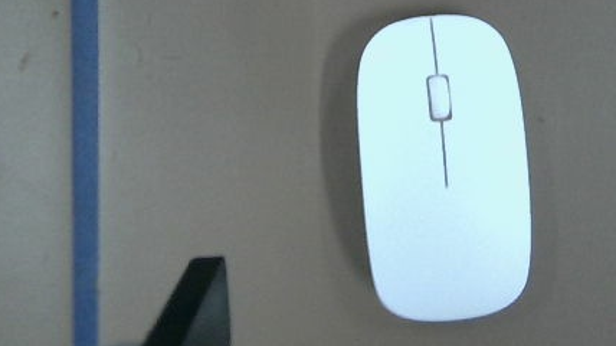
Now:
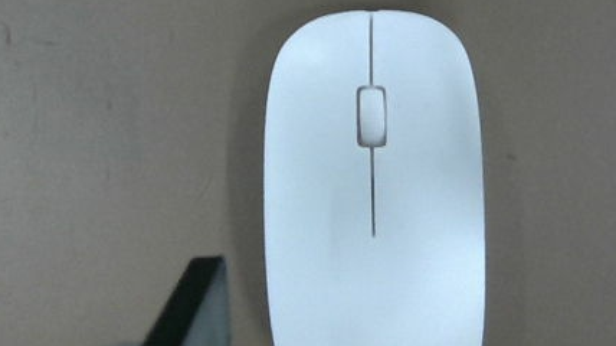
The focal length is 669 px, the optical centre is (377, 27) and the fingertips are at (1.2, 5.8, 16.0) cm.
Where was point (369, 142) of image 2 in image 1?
[438, 117]
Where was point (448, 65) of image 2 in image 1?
[493, 54]
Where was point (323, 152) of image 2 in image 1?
[404, 126]
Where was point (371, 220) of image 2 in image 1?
[444, 176]
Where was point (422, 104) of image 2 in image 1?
[476, 86]
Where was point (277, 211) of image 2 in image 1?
[371, 175]
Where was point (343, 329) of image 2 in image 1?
[426, 261]
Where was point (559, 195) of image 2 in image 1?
[579, 147]
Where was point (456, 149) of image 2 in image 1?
[504, 118]
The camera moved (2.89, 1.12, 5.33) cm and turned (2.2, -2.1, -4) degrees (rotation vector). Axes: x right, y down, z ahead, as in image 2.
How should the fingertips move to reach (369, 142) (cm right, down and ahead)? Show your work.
In image 1: (438, 117)
Lens distortion: small
Without the rotation = (438, 117) rotated by (-2.2, 2.1, 4) degrees = (456, 149)
Shift in x = 456 − 369 = 87 px
Pixels from centre = 456 − 377 = 79 px
Depth = (focal length × move right − pixels from centre × move ahead) / shift = (669 × 2.89 − 79 × 5.33) / 87 = (1933.41 − 421.07) / 87 = 1512.34 / 87 = 17.4 cm
Right of the camera = (x − centre x) × depth / focal length = (369 − 377) × 17.4 / 669 = -0.2 cm
Down from the camera = (y − centre y) × depth / focal length = (142 − 27) × 17.4 / 669 = 3.0 cm
From the fingertips = (right, down, depth) − fingertips = (-0.2, 3.0, 17.4) − (1.2, 5.8, 16.0) = (-1.4, -2.8, 1.4) cm
Would the fingertips close on that exact spot? no
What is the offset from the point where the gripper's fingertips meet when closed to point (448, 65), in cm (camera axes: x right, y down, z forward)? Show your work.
In image 1: (493, 54)
Lens distortion: small
Without the rotation = (493, 54) rotated by (-2.2, 2.1, 4) degrees = (516, 89)
Shift in x = 516 − 448 = 68 px
Pixels from centre = 516 − 377 = 139 px
Depth = (focal length × move right − pixels from centre × move ahead) / shift = (669 × 2.89 − 139 × 5.33) / 68 = (1933.41 − 740.87) / 68 = 1192.54 / 68 = 17.5 cm
Right of the camera = (x − centre x) × depth / focal length = (448 − 377) × 17.5 / 669 = 1.9 cm
Down from the camera = (y − centre y) × depth / focal length = (65 − 27) × 17.5 / 669 = 1.0 cm
From the fingertips = (right, down, depth) − fingertips = (1.9, 1.0, 17.5) − (1.2, 5.8, 16.0) = (0.7, -4.8, 1.5) cm
Would the fingertips close on that exact spot? no
